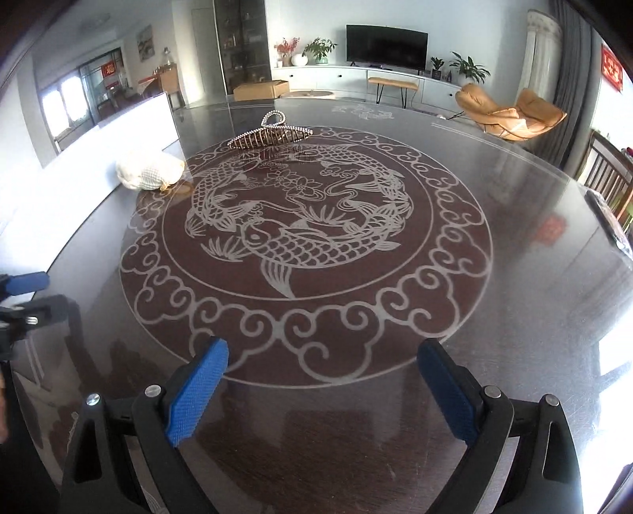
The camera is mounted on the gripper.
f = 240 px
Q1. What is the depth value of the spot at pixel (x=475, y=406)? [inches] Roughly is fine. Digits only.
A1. 2

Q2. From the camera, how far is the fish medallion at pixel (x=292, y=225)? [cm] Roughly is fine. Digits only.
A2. 18

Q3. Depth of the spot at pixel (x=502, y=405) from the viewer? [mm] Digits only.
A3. 55

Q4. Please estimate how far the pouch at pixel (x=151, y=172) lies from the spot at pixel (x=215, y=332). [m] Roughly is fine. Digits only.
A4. 0.22

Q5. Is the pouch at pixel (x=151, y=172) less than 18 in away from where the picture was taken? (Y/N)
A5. Y

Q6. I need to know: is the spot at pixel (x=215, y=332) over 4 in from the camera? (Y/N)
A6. Y

